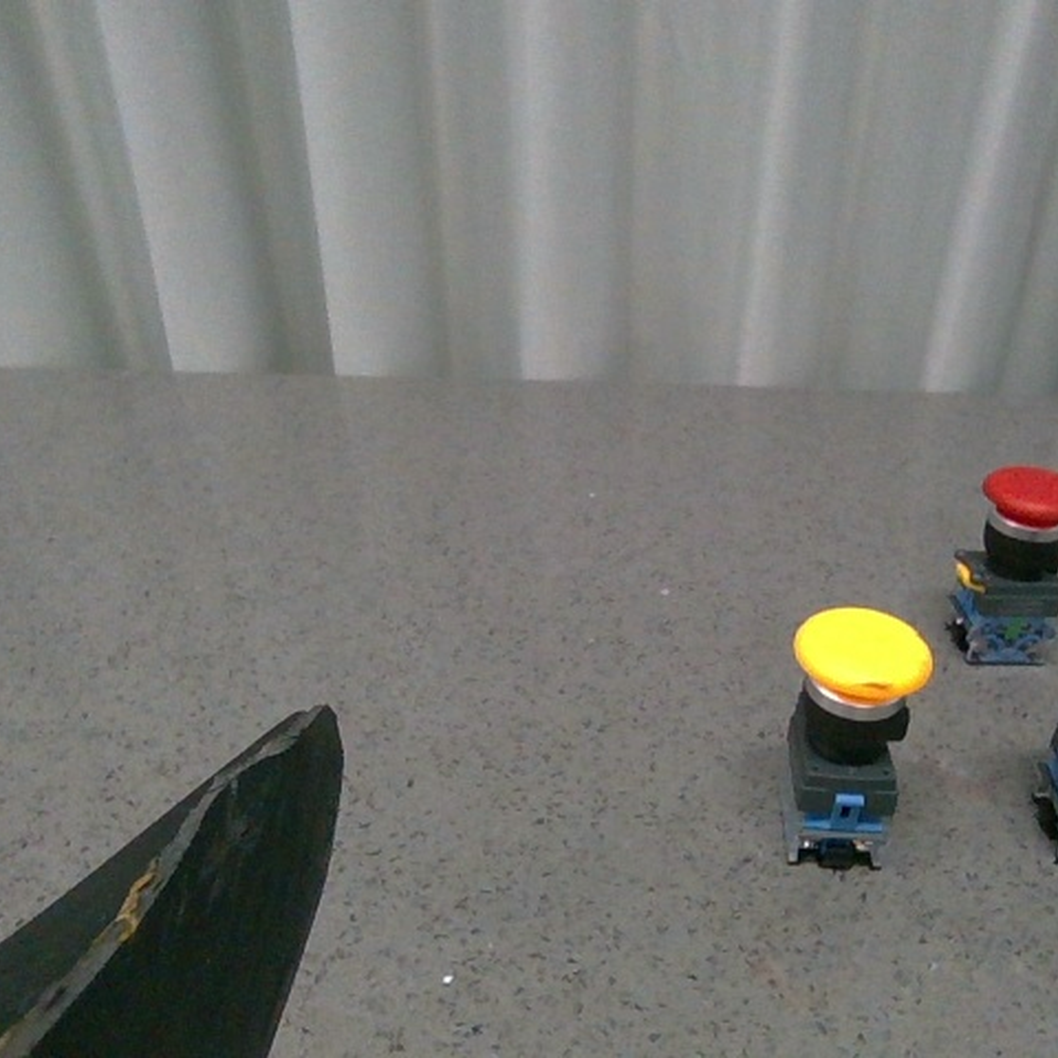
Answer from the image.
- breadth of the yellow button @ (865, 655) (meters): 0.037
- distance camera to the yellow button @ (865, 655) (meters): 0.246
